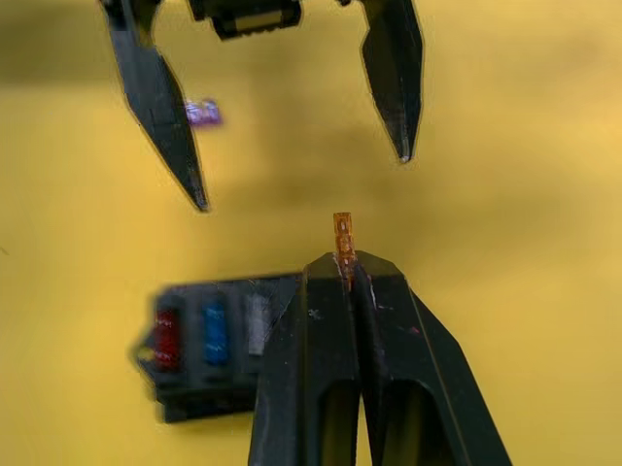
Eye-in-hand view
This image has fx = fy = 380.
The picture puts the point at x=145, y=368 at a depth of 12.2cm.
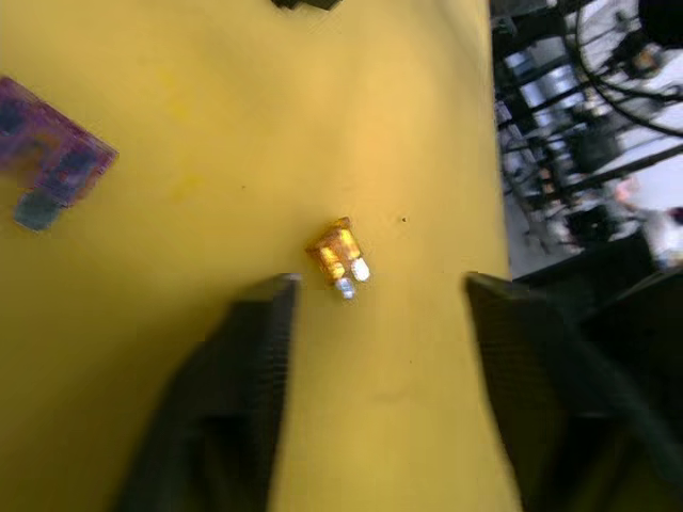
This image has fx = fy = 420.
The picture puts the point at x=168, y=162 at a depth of 8.4cm.
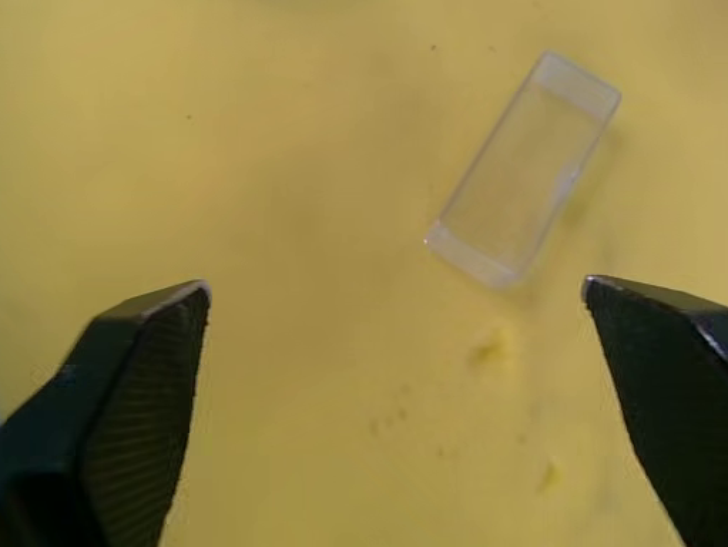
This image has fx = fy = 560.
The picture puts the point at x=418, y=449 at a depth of 19.2cm.
